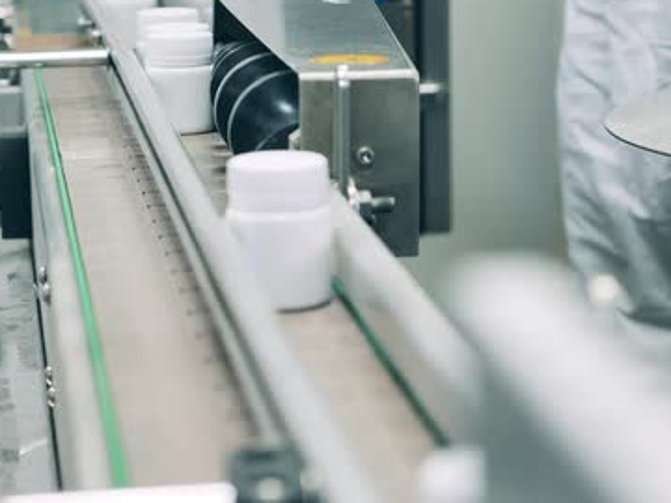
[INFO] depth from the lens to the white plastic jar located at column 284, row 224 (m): 1.28
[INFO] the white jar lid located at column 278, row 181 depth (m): 1.29
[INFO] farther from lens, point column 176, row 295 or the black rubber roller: black rubber roller
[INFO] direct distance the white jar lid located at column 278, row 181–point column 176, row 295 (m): 0.10
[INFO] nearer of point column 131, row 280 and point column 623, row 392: point column 623, row 392
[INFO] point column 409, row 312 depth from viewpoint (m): 1.18
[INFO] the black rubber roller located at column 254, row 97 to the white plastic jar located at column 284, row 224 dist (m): 0.35
